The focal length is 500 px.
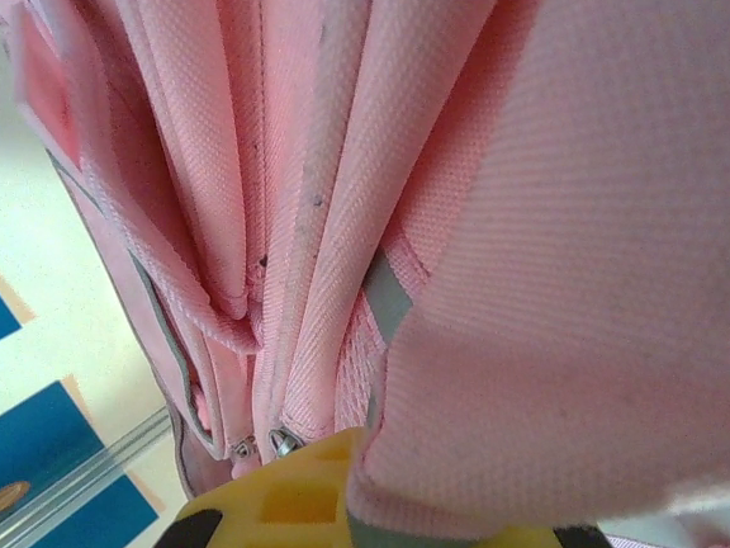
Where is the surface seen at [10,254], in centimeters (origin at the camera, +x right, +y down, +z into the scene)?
(-34.0, -1.9, 48.2)

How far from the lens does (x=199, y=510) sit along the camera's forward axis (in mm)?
64

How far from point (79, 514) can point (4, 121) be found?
0.666 m

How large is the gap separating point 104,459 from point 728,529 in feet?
2.959

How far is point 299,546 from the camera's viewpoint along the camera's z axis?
5.9cm

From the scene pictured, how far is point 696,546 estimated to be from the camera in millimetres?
190

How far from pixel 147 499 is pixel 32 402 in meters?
0.290

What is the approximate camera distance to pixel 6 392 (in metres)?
0.593

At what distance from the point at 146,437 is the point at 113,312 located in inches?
13.30

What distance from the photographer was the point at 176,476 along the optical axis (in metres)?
0.855

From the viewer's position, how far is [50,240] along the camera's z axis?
19.88 inches

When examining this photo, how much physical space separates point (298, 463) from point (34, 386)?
2.254 ft

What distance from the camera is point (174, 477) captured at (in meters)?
0.853

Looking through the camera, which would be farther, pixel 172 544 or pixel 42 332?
pixel 42 332

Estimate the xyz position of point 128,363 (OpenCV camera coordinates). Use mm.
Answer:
(-350, 132, 741)

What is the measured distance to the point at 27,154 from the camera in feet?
1.417

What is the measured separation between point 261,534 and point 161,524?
0.895 meters

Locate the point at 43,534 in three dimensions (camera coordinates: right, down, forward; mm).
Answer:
(-497, 403, 772)

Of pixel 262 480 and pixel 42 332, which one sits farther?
pixel 42 332

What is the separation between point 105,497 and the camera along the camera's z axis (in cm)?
81.9

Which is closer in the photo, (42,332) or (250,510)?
(250,510)
